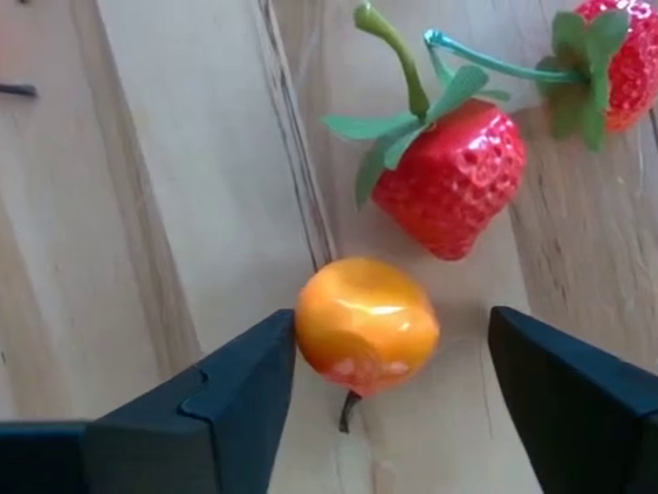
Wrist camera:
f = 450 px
> In three-dimensional space, how far apart are the point at (544, 468) and the point at (266, 106)?
10 centimetres.
> i need the depth for the point at (544, 468)
8 centimetres.
> Next, the distance between the point at (159, 331) and the point at (166, 203).
4 centimetres.
> What depth does the camera see the point at (91, 56) at?
12 centimetres.
> Is the point at (159, 331) more in the foreground than the point at (655, 353)? (yes/no)
No.
> Is the point at (266, 106) less than 6.5 centimetres from the camera? (yes/no)
No.
> What is the depth value of the point at (166, 203)?
12 centimetres.
